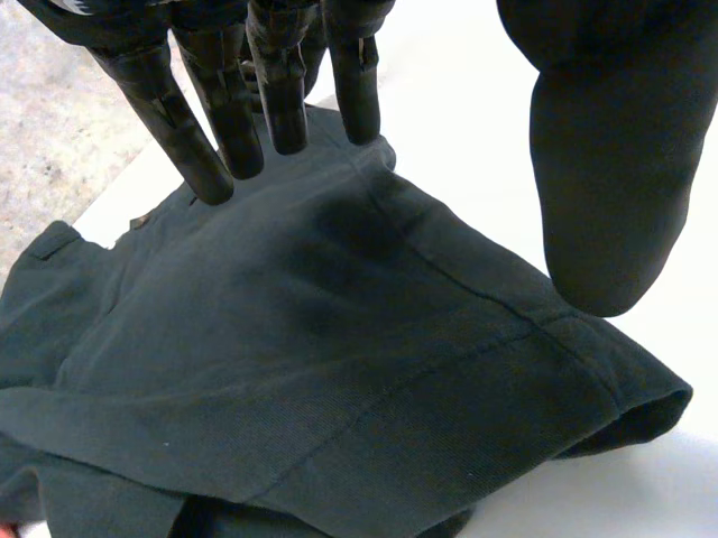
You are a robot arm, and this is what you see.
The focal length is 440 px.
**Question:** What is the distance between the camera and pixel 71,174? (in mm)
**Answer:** 692 mm

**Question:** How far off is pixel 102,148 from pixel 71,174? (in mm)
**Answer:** 67 mm

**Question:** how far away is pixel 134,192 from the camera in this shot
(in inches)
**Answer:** 23.9 in

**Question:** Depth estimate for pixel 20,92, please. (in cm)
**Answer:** 63.9 cm

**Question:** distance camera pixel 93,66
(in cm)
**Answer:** 71.2 cm

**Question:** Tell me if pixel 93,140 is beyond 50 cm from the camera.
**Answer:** yes

